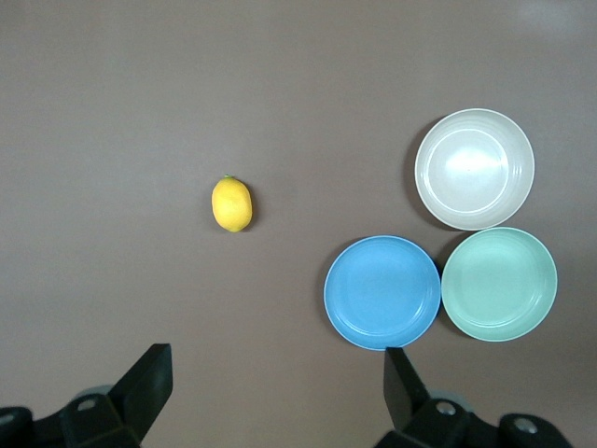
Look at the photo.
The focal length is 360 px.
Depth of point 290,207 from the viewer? 61.8 cm
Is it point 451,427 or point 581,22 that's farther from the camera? Point 581,22
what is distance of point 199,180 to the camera 61.3 cm
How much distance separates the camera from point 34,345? 63.8 cm
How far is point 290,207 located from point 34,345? 51.9 cm
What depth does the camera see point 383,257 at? 61.7 cm
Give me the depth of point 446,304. 61.3 cm
